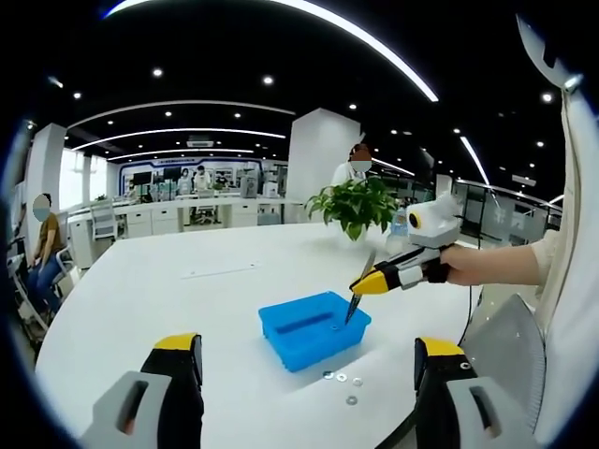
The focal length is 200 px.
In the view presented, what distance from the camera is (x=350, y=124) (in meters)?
3.125

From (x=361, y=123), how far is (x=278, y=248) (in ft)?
12.432

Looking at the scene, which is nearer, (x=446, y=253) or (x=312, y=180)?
(x=446, y=253)

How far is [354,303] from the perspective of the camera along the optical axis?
0.874ft

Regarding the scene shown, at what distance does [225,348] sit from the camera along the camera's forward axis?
0.907 feet

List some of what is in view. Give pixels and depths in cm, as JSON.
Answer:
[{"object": "potted plant", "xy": [355, 205], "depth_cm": 72.9}]

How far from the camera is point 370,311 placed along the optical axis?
0.420 meters

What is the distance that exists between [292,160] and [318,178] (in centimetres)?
89.8

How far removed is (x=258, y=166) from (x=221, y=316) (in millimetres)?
5720

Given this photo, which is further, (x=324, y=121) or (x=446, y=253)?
(x=324, y=121)

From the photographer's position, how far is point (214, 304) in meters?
0.393

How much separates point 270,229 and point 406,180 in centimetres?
492.1

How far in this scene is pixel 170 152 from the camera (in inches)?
175.22

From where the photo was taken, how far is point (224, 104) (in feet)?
9.152

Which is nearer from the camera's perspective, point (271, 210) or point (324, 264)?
point (324, 264)

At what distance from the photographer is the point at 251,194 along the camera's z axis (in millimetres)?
3338

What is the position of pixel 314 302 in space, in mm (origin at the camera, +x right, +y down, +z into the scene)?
(9, 121, 379)

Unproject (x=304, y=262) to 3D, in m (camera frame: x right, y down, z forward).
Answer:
(-0.020, 0.071, 0.688)
